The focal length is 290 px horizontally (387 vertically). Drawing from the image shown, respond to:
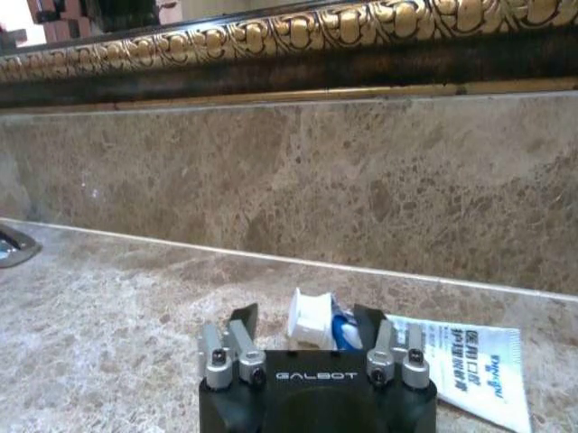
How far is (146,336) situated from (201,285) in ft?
0.204

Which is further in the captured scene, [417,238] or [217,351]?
[417,238]

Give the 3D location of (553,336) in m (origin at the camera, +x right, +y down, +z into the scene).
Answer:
(0.190, 0.061, 0.211)

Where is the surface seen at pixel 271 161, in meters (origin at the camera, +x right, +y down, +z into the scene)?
(-0.019, -0.046, 0.288)

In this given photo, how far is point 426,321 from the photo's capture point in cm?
21.5

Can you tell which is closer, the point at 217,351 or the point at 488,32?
the point at 217,351

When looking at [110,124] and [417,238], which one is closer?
[417,238]

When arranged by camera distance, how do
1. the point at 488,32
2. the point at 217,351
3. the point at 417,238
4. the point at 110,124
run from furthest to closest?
the point at 110,124
the point at 417,238
the point at 488,32
the point at 217,351

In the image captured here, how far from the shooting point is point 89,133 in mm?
357

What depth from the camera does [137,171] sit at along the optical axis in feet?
1.149

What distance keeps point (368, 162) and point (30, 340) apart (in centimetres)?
32.5

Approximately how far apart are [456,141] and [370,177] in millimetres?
70

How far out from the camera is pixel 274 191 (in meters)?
0.297

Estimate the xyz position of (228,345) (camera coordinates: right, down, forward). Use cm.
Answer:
(-3.0, 4.5, 14.4)

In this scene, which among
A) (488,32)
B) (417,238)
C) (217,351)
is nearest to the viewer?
(217,351)

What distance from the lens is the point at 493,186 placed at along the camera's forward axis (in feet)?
0.757

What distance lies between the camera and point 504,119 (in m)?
0.216

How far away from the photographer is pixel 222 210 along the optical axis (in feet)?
1.068

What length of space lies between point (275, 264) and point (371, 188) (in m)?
0.115

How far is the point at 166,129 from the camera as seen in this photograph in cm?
31.8

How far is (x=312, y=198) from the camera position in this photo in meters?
0.286

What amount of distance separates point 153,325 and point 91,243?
0.195m

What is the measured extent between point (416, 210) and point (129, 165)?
0.321 meters
